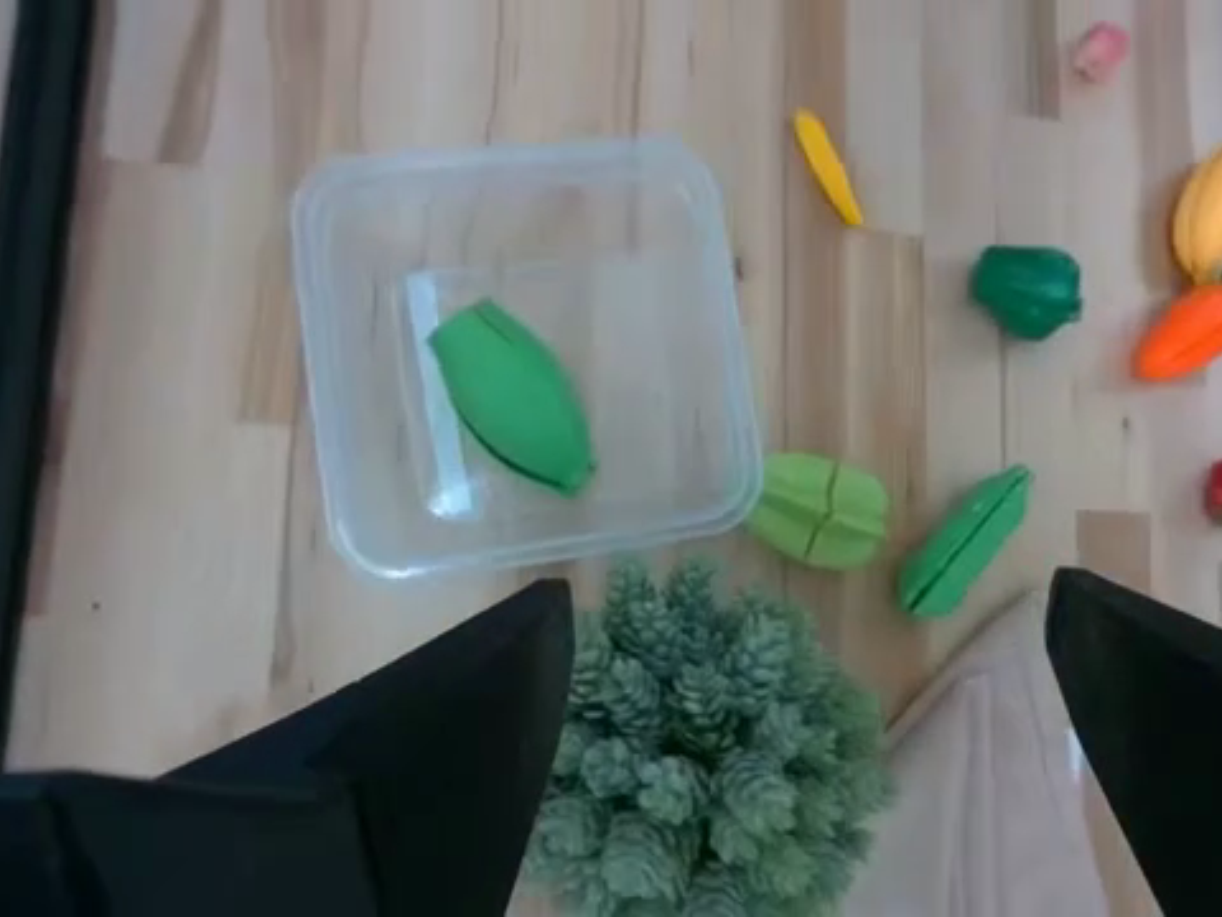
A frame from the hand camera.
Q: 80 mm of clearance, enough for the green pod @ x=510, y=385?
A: Yes.
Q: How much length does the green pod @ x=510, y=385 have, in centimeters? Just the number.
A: 9
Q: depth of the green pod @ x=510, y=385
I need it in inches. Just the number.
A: 14
